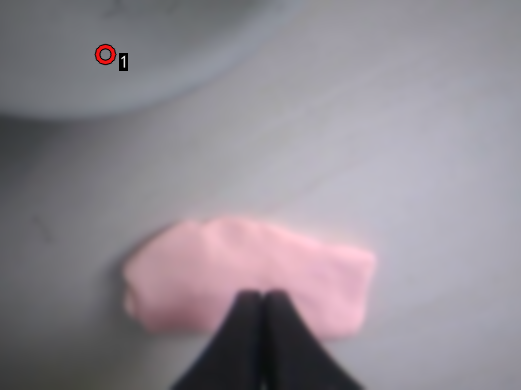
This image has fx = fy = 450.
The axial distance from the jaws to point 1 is 1.4 cm.
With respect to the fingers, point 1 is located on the left.
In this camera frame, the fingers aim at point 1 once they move up.
